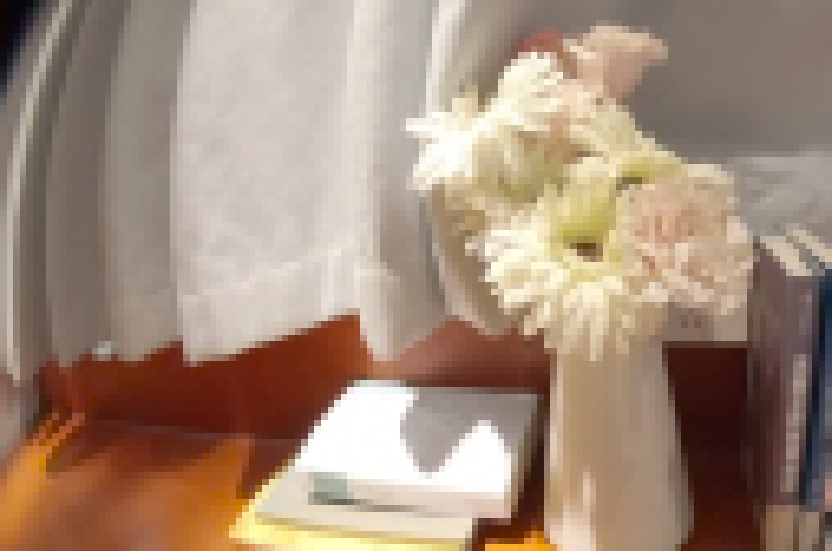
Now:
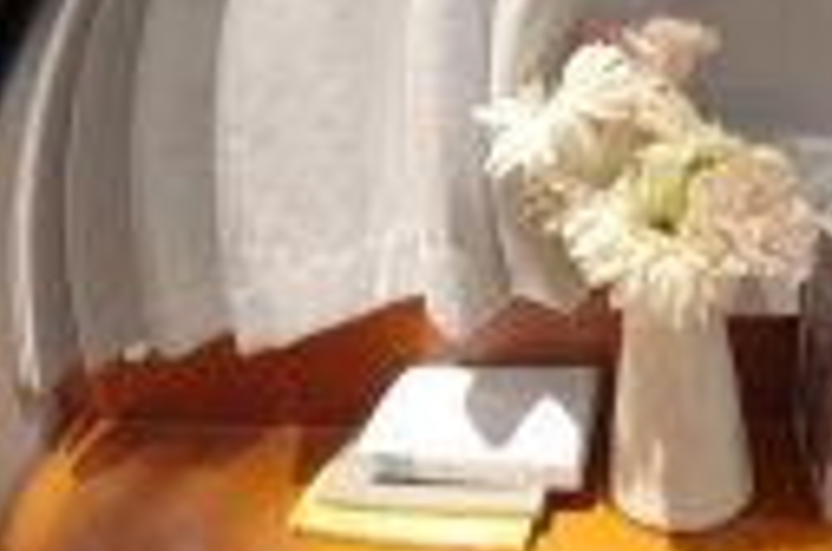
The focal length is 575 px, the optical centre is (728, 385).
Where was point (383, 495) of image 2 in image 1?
[318, 514]
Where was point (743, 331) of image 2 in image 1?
[684, 359]
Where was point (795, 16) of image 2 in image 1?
[755, 27]
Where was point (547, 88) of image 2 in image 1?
[481, 100]
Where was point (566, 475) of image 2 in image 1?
[495, 504]
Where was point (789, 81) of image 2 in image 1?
[746, 96]
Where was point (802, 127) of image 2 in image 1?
[760, 145]
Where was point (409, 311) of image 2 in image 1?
[351, 326]
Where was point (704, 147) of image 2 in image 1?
[634, 164]
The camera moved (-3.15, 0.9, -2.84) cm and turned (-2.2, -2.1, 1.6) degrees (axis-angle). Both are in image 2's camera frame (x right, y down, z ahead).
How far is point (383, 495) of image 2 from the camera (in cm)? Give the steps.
Match in image 1: (318, 514)
Lens distortion: too large to triangulate
Depth ≈ 46.3 cm
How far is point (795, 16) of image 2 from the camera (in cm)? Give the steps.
Match in image 1: (755, 27)
Lens distortion: too large to triangulate
Depth ≈ 44.7 cm
